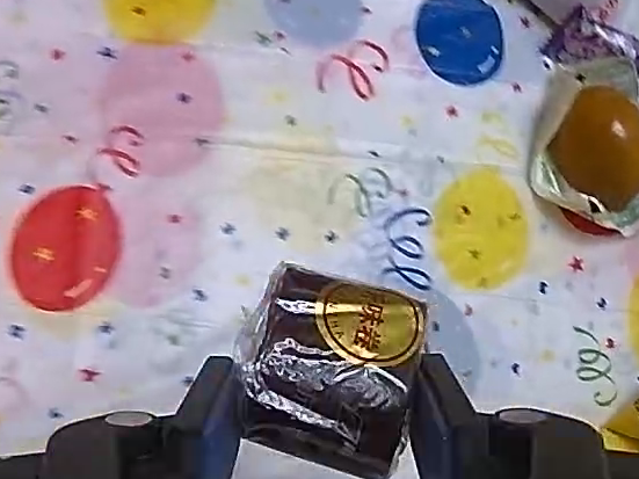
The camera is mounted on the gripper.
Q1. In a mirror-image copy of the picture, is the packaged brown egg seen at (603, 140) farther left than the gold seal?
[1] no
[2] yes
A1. 2

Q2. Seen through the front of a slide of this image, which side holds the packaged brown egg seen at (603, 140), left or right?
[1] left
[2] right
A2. 2

